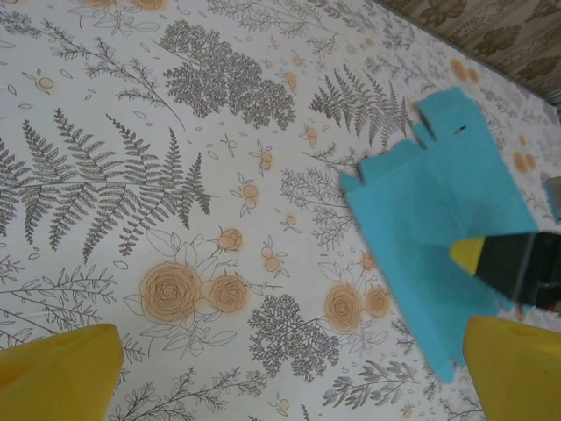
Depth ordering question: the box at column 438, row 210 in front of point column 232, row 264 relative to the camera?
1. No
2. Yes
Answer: 1. No
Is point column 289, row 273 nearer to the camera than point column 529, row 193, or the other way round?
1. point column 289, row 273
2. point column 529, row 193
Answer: 1. point column 289, row 273
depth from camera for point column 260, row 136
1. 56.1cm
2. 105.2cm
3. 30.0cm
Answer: 3. 30.0cm
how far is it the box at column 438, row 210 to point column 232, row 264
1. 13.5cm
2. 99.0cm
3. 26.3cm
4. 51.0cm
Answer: 3. 26.3cm
